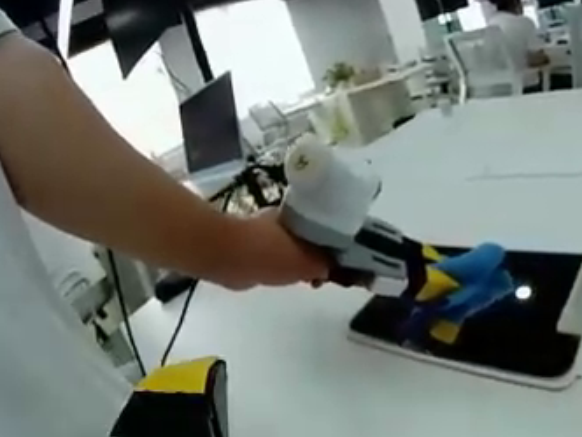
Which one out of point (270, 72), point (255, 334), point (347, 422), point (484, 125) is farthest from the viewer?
point (270, 72)

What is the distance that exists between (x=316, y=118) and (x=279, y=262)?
4.296m

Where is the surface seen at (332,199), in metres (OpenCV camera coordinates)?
(0.030, -0.014, 0.268)

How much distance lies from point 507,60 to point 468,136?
1.452 m

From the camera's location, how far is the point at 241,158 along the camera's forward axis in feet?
2.899

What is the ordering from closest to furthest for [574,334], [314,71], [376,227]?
[574,334]
[376,227]
[314,71]

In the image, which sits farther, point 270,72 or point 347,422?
point 270,72

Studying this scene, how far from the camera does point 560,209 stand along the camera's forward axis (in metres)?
0.367

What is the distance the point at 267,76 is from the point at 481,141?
177.41 inches

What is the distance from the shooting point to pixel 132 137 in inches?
151.59

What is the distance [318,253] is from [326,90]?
4.634 m

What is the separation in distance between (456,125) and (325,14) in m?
5.208

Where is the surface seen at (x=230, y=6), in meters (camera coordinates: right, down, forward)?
(-1.019, -2.788, 4.412)

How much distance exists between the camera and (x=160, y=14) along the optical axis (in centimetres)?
77.3

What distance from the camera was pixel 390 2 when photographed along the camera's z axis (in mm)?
4960

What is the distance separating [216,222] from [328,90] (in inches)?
177.69

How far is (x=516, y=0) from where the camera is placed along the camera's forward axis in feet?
5.484

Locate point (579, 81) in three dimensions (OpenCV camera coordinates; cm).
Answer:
(86.5, -43.8, 82.8)

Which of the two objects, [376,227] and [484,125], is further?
[484,125]

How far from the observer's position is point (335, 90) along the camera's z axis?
13.768 ft

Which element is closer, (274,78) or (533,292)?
(533,292)

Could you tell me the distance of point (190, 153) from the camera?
1123mm

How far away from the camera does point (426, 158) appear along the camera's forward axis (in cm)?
75.5
